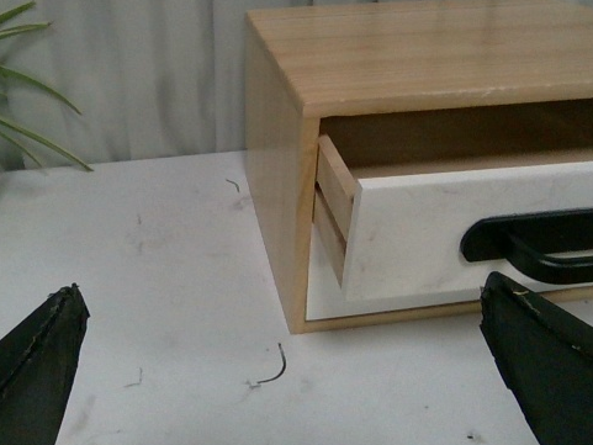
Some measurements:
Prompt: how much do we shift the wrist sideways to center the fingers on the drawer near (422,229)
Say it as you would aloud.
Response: four inches to the right

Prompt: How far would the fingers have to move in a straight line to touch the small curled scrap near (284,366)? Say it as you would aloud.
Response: twelve inches

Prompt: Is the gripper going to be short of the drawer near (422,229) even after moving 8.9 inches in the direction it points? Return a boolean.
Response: false

